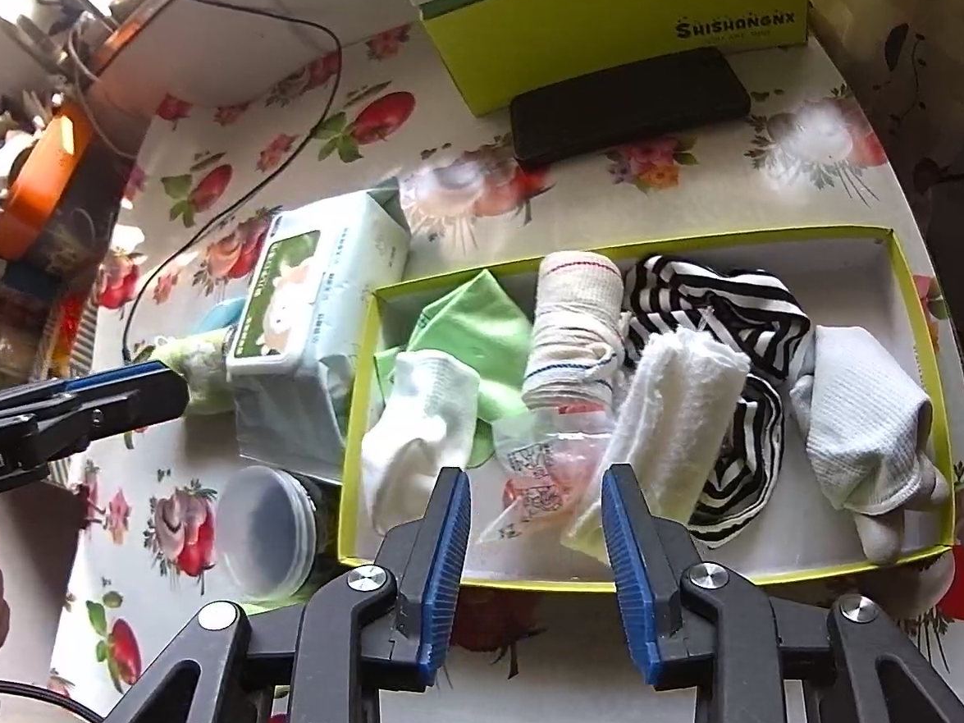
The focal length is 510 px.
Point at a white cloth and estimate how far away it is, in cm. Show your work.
Location: (425, 427)
Endpoints: (373, 426), (464, 465)
Span in pixels = sqrt((464 - 373)^2 + (465 - 426)^2) = 99 px
Real span ≈ 4.4 cm
Depth = focal length * real span / span in pixels = 510 * 4.4 / 99 = 22.7 cm
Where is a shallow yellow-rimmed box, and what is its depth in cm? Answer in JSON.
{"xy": [849, 276], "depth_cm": 22.4}
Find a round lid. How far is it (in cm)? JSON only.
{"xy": [266, 546], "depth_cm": 21.3}
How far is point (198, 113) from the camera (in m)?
0.51
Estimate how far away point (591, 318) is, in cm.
21.6
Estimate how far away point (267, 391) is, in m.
0.25
